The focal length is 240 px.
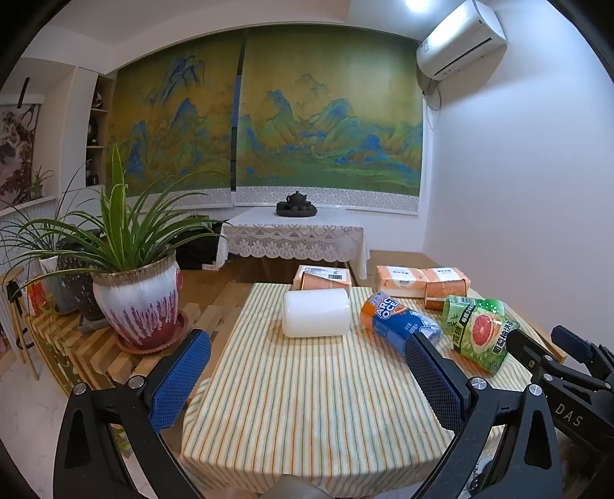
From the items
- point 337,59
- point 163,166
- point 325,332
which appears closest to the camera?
point 325,332

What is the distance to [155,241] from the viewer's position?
0.31 m

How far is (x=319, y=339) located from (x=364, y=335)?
77 mm

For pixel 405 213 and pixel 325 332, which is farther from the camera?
pixel 405 213

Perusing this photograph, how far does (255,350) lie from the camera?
326mm

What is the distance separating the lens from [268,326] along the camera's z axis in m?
0.39

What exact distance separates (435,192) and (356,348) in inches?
68.81

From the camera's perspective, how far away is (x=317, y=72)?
1425 millimetres

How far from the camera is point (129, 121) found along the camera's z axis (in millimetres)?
1489

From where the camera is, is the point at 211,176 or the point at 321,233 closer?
the point at 321,233

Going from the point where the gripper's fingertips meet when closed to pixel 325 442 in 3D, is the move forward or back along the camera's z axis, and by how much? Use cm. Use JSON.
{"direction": "forward", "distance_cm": 5.9}

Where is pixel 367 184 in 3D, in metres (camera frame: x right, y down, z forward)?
(0.467, -0.605, 1.743)

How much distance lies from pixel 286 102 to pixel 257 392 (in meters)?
1.89

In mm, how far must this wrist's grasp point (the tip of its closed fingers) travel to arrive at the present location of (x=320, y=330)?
218

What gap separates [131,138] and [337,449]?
2603mm

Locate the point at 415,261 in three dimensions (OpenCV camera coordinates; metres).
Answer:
(0.837, -0.003, 1.715)

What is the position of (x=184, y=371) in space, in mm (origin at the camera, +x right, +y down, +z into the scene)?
(-51, 45, 80)

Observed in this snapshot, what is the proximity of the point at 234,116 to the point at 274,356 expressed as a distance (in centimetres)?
185.2

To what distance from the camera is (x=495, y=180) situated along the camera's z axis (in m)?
0.93

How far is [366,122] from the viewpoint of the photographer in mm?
1567

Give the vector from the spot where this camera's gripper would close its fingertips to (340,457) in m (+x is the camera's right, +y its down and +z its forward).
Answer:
(0.032, 0.158, 0.040)

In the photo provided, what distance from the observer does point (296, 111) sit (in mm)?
1551

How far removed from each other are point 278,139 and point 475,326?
5.814 ft

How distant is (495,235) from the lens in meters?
0.98

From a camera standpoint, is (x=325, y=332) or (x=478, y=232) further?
(x=478, y=232)

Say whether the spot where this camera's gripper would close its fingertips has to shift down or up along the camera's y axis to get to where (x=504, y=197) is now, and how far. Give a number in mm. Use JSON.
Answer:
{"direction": "up", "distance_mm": 368}

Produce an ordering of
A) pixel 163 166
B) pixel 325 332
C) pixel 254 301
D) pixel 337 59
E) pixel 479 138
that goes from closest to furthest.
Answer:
pixel 325 332, pixel 254 301, pixel 479 138, pixel 337 59, pixel 163 166
